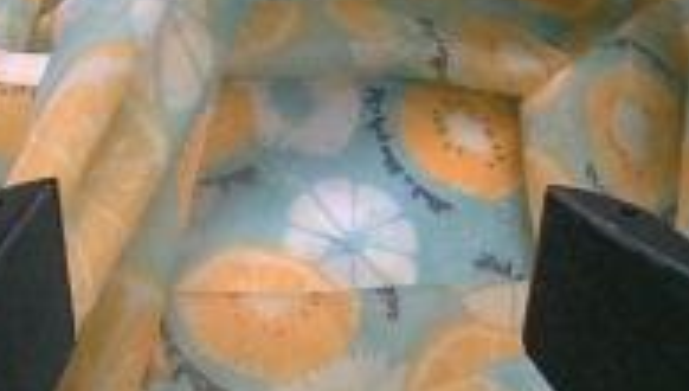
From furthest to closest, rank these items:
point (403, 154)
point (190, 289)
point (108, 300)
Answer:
point (403, 154), point (190, 289), point (108, 300)

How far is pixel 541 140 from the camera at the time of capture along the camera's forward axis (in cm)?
25.4

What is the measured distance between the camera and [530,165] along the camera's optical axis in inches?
9.83

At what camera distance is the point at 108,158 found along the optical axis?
146 millimetres

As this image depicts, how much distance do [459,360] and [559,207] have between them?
9.4 cm

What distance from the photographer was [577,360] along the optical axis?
102 millimetres

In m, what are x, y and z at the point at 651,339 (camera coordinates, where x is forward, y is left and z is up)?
(0.088, -0.033, -0.016)

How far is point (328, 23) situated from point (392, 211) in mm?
58

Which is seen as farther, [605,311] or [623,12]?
[623,12]

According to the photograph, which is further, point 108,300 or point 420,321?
point 420,321

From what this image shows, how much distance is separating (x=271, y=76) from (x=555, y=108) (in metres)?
0.091

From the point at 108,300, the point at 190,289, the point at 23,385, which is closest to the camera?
the point at 23,385

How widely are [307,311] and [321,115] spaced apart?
0.250ft

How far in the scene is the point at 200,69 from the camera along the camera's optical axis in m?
0.171

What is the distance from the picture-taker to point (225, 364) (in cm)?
17.1

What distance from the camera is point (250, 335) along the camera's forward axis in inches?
6.96

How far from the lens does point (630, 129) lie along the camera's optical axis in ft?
0.830

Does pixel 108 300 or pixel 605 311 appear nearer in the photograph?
pixel 605 311

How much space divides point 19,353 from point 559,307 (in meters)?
0.070

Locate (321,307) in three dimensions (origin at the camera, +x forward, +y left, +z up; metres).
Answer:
(0.188, 0.006, -0.028)

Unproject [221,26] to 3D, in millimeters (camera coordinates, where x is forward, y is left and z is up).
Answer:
(181, 29, 39)

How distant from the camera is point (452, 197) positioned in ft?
0.805

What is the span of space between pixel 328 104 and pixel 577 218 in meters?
0.147
